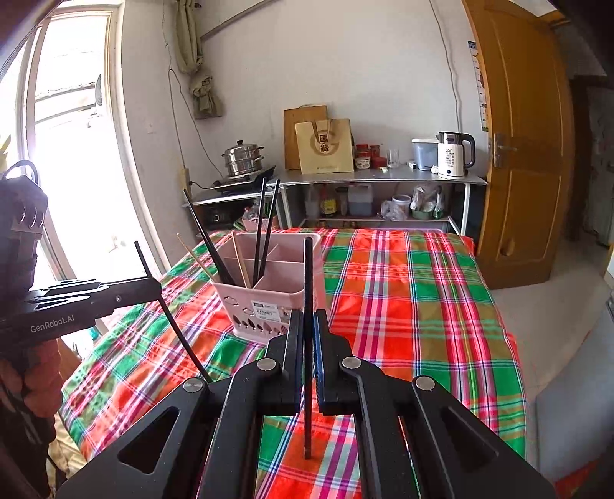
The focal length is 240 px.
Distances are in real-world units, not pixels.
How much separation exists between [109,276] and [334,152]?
115.37 inches

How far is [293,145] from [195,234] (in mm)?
941

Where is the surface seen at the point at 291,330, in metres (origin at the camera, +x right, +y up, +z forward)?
(-0.006, -0.032, 0.100)

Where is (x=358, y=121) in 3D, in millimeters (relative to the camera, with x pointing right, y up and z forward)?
(353, 896, 1338)

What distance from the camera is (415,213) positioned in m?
1.384

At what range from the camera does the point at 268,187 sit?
129.0 cm

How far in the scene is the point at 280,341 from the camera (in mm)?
96

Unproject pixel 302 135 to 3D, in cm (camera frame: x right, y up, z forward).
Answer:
(-1.5, 69.9, 122.4)

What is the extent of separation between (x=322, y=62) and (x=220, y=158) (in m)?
1.081

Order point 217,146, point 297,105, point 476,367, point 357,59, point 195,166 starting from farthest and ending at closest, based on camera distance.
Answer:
point 217,146 > point 195,166 > point 297,105 > point 357,59 > point 476,367

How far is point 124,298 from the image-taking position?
0.131 meters

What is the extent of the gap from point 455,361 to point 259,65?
1.913 meters

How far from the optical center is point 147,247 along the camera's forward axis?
4.293ft

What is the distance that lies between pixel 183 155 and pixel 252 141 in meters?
0.526

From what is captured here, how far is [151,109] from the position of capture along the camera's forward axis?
1.039m

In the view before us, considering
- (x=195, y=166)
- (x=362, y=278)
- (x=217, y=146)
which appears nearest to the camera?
(x=362, y=278)

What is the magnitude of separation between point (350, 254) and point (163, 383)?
457 millimetres

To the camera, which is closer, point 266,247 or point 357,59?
point 266,247

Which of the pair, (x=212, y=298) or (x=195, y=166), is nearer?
(x=212, y=298)

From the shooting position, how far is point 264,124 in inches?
59.45

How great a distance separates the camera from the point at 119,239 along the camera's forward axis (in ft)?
9.719

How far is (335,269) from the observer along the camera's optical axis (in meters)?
0.489
